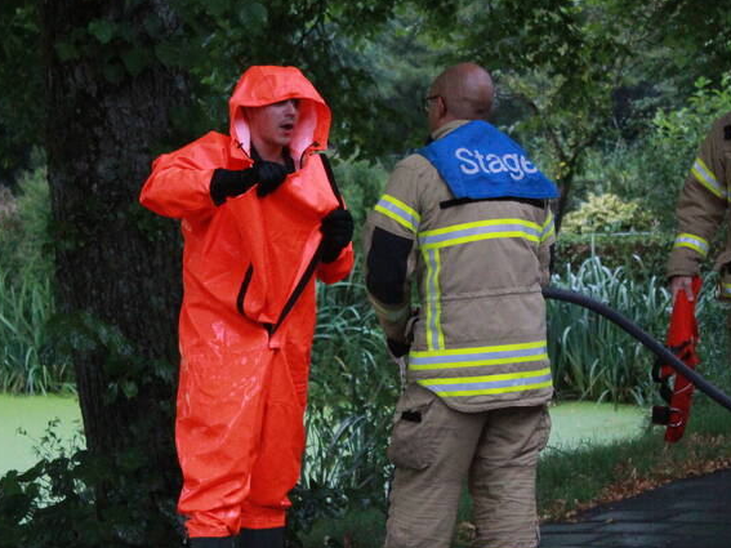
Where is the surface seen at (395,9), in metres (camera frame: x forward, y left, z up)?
(12.16, -0.22, 1.93)

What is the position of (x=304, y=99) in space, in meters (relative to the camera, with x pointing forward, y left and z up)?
(5.78, 0.21, 0.60)

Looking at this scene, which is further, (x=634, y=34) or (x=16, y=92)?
(x=634, y=34)

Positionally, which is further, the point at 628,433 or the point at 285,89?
the point at 628,433

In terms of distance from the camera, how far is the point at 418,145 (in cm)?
1012

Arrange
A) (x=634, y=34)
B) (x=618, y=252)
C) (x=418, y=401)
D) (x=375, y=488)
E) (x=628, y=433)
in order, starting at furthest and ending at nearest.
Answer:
(x=618, y=252) > (x=634, y=34) > (x=628, y=433) > (x=375, y=488) > (x=418, y=401)

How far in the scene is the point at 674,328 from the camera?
22.4ft

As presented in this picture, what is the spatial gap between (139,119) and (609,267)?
1139 centimetres

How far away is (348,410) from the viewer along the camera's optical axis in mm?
9067

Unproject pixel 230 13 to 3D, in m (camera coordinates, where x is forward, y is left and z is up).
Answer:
(6.93, 0.56, 1.08)

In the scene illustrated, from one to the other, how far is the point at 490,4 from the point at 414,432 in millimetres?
7579

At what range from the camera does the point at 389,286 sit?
5.19 metres

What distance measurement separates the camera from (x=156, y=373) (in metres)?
6.52

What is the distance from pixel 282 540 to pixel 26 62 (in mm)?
3142

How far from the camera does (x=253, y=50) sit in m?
10.4

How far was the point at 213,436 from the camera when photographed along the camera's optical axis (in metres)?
5.57

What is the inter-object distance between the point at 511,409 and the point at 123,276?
1.97 m

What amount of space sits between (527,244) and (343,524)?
7.99 feet

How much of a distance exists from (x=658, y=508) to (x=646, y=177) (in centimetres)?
1279

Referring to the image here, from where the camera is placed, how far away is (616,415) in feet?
42.9

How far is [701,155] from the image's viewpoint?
702cm

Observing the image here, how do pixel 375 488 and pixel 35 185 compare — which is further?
pixel 35 185

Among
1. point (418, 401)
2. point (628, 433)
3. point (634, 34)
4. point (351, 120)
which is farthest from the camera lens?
point (634, 34)
